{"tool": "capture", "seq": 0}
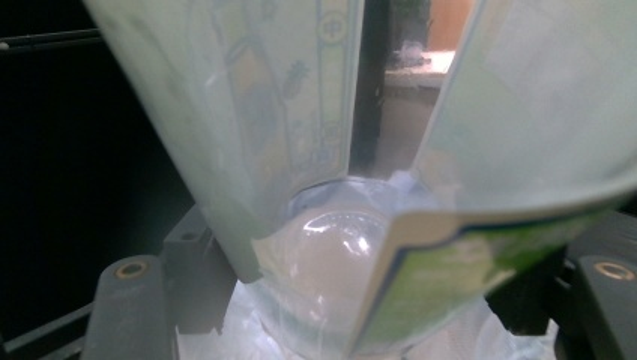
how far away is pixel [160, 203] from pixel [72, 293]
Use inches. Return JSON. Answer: {"result_in": 17}
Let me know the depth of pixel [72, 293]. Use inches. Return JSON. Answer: {"result_in": 48}
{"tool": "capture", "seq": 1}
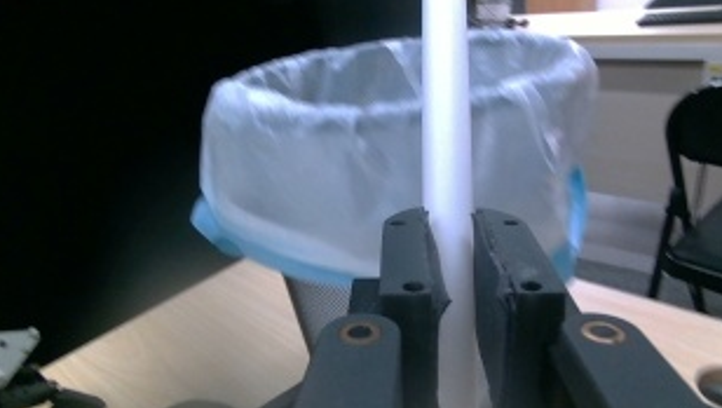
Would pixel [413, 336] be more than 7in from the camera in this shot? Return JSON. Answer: {"result": false}
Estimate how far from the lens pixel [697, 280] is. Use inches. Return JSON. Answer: {"result_in": 36}
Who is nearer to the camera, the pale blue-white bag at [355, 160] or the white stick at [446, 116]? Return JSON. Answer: {"result": "white stick"}
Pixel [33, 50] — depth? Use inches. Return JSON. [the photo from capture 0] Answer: {"result_in": 36}
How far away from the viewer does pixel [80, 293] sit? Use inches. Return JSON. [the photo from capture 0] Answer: {"result_in": 48}
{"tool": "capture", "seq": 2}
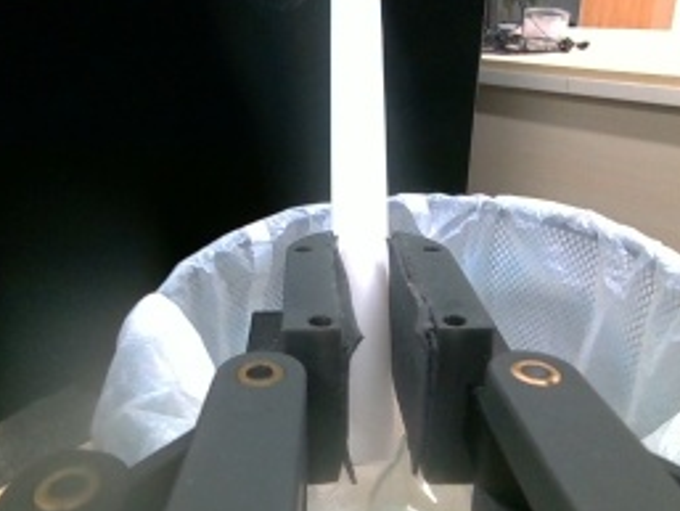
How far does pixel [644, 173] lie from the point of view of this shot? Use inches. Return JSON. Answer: {"result_in": 56}
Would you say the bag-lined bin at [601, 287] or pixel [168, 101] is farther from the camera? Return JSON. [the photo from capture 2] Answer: {"result": "pixel [168, 101]"}
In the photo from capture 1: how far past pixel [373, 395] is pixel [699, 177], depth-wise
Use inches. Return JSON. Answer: {"result_in": 51}
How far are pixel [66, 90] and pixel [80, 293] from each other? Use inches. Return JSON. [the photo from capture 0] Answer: {"result_in": 30}
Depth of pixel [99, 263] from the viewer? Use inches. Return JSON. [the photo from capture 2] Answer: {"result_in": 52}
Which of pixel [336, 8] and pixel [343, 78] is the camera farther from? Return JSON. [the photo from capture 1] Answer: {"result": "pixel [336, 8]"}
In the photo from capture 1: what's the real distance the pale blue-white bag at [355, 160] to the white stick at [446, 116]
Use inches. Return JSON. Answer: {"result_in": 5}
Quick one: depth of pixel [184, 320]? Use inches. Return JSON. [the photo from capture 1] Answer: {"result_in": 23}
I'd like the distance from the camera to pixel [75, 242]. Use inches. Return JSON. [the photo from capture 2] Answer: {"result_in": 49}
